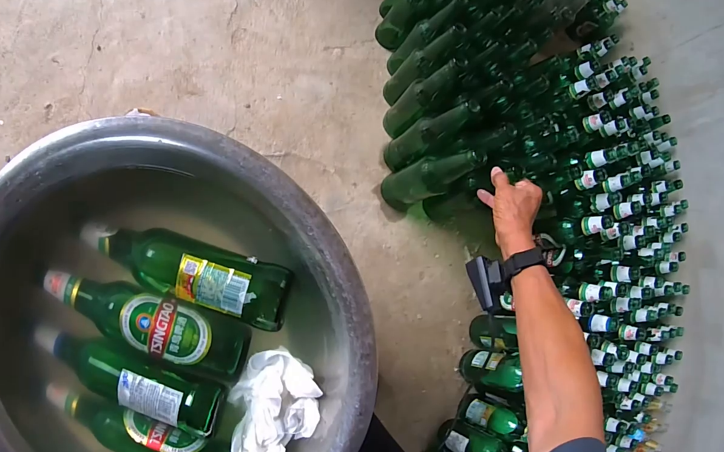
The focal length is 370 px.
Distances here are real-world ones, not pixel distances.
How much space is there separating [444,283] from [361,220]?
0.219 meters

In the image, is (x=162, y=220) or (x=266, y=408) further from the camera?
(x=162, y=220)

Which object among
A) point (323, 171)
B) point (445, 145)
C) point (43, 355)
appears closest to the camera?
point (43, 355)

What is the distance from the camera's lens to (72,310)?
298 mm

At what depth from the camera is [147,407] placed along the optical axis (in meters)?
0.299

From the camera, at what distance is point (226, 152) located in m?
0.310

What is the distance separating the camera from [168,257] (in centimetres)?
34.0

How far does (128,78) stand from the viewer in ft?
1.834

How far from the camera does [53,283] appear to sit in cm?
28.9

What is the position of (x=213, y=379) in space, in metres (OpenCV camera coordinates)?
(-0.152, 0.163, 0.346)

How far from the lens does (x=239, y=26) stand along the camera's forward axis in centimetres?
65.1

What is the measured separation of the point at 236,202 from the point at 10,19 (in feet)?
2.545

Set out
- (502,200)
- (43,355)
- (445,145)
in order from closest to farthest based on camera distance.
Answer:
(43,355) → (502,200) → (445,145)

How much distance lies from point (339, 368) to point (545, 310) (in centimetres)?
22.5

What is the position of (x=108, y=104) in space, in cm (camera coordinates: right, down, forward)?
(-46.0, -22.4, 54.4)

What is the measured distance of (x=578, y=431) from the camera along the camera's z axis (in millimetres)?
246

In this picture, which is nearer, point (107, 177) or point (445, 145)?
point (107, 177)

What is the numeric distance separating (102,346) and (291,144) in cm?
47.5

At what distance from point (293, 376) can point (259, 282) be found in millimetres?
103

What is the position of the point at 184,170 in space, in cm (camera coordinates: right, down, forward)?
(-17.2, -5.4, 33.3)

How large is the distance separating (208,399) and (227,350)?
6.4cm

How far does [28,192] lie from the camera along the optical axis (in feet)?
0.840

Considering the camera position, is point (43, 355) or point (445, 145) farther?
point (445, 145)
